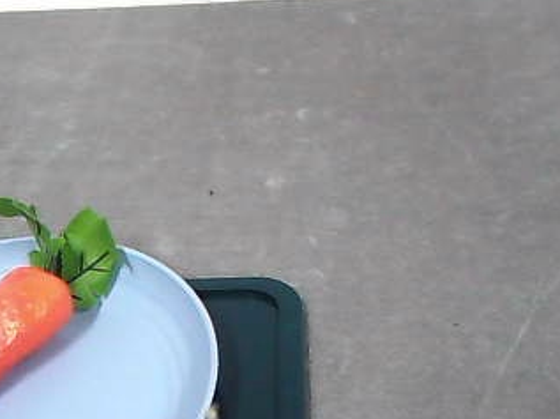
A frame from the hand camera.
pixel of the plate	131,403
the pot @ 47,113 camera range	pot not found
